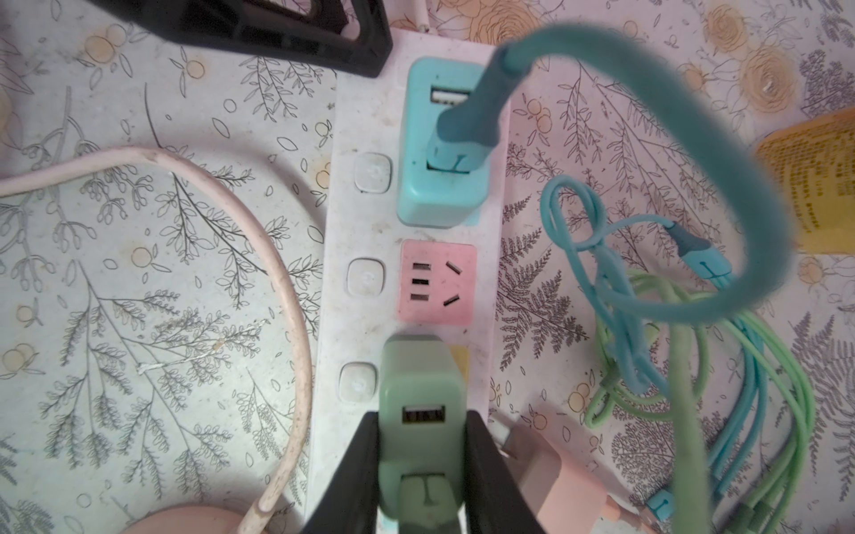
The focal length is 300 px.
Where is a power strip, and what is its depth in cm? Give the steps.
Pixel: (375, 292)
Opposite edges: (325, 269), (497, 282)
Size in pixels = √((497 - 325)² + (282 - 269)²) = 172 px
Actual size ≈ 7.5 cm
Distance = focal length · actual size / size in pixels = 300 · 7.5 / 172 = 13.1 cm
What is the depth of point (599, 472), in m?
0.175
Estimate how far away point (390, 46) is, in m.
0.122
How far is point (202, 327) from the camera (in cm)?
14.8
